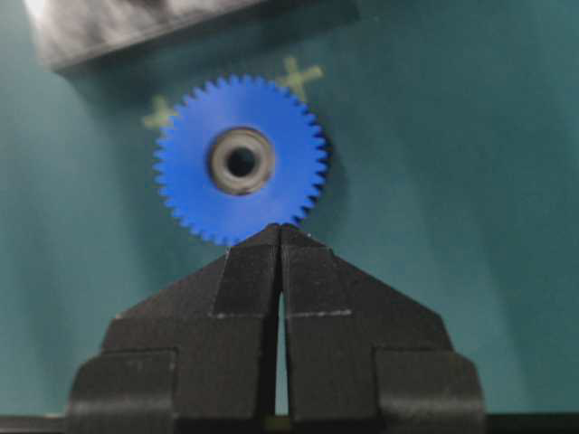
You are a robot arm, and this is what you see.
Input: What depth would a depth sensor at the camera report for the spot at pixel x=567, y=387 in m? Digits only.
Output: 0.289
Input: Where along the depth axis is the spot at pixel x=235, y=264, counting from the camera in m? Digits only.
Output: 0.116
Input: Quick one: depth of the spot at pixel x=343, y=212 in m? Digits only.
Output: 0.299
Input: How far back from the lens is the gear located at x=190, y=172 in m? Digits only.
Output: 0.289
